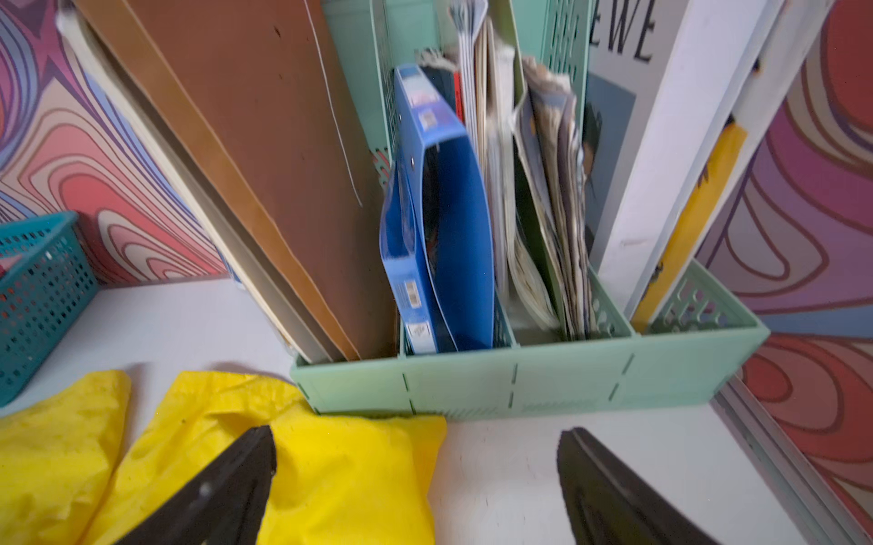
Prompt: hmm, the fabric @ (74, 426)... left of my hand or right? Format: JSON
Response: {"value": "left"}

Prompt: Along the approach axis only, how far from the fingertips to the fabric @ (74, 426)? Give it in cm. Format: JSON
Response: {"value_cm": 12.5}

